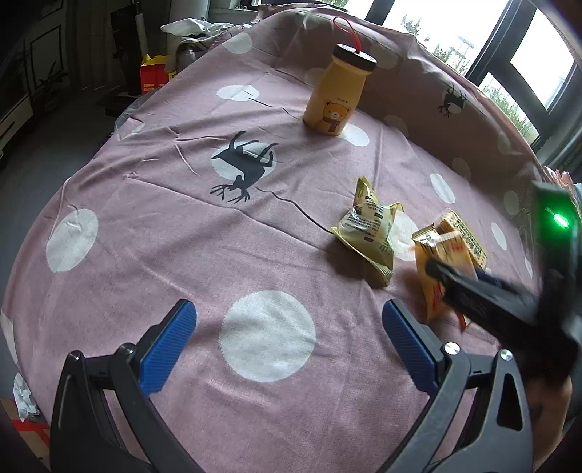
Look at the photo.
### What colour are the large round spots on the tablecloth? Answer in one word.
White

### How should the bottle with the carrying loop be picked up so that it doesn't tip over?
Grip it firmly around the middle of its body and lift it straight up.

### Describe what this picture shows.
A gripper with blue pads reaches over a table covered with a spotted cloth, where a bottle and some shiny packets are lying, while another dark gripper is at the right.

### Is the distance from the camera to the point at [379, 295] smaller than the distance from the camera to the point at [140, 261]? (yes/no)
No.

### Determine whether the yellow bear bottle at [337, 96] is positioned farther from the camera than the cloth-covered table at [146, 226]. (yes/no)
Yes.

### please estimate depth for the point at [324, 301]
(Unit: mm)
The distance between the lens and the point at [324, 301] is 172 mm.

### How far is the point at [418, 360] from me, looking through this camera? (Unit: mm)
The camera's distance to the point at [418, 360] comes out to 69 mm.

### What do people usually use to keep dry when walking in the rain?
An umbrella or raincoat

